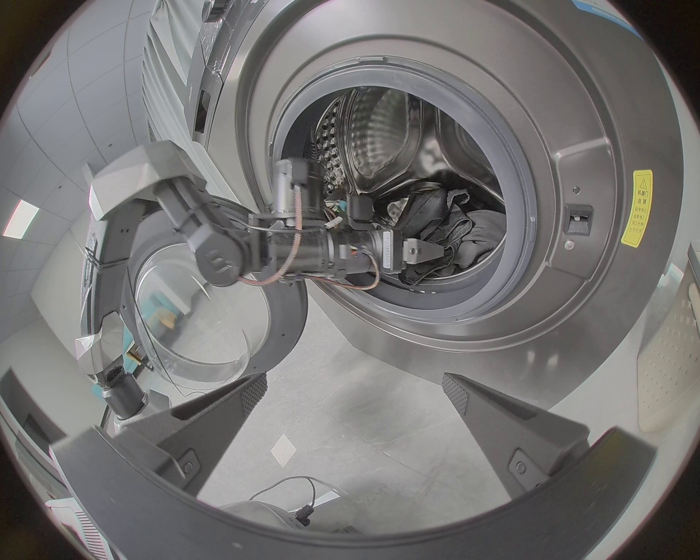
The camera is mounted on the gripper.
distance the surface at (266, 307) and the surface at (206, 244)
9.1in.
distance the surface at (216, 232) and the surface at (475, 182)
17.6in.
distance the surface at (303, 390) and the surface at (288, 109)
30.3in.
Is the surface at (193, 230) nearer to the camera than the surface at (266, 307), or the other way round?
The surface at (193, 230).
Checking: how far is the surface at (475, 182) from my camera right now?
12.6in.
